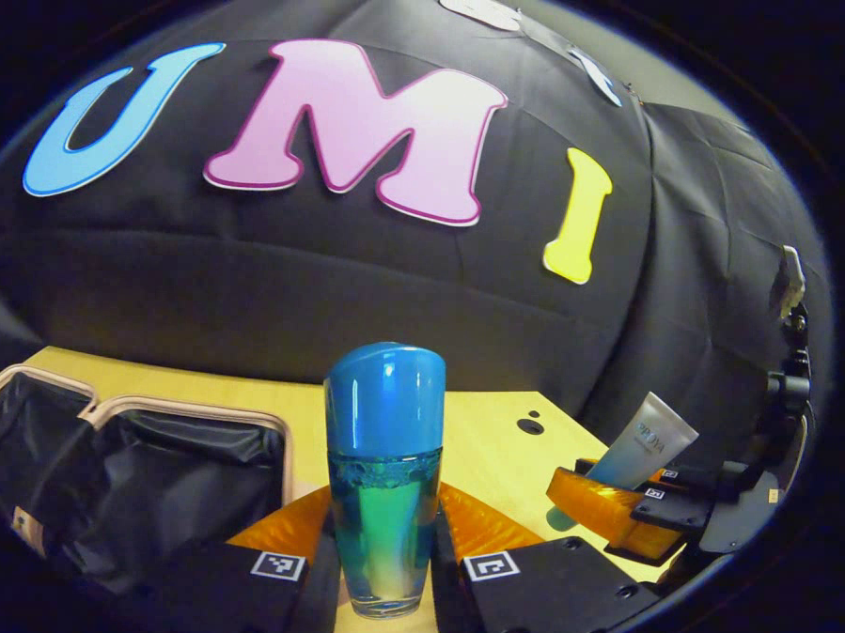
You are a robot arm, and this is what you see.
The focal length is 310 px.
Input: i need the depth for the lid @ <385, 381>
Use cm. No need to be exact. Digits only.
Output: 9
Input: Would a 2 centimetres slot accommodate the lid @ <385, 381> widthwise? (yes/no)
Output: No.
